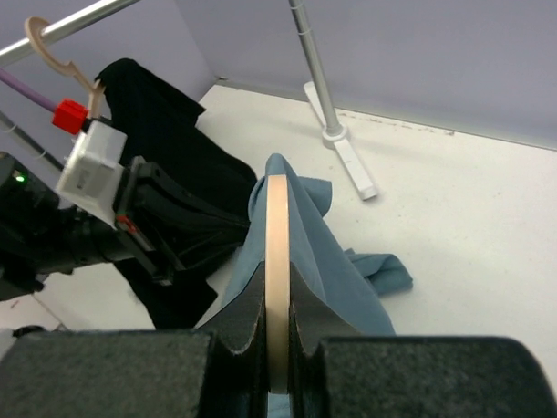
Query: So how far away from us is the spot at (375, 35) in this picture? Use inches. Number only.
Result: 26.5
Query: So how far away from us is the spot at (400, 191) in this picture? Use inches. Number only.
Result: 25.9
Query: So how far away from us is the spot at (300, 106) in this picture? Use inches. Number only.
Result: 34.3
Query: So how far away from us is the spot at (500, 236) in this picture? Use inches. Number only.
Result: 21.9
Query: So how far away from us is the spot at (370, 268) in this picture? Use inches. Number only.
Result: 21.8
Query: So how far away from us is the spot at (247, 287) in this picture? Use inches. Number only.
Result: 4.4
